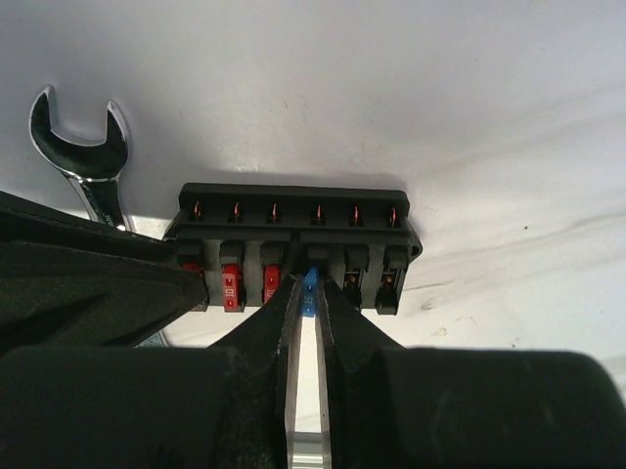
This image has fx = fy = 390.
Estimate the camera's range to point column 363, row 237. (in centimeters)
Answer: 14.9
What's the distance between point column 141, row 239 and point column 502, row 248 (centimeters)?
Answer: 15.9
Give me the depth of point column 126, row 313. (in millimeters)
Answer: 121
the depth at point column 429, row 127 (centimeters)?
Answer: 14.9
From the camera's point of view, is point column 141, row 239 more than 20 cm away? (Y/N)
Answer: N
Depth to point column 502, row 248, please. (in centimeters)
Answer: 18.4
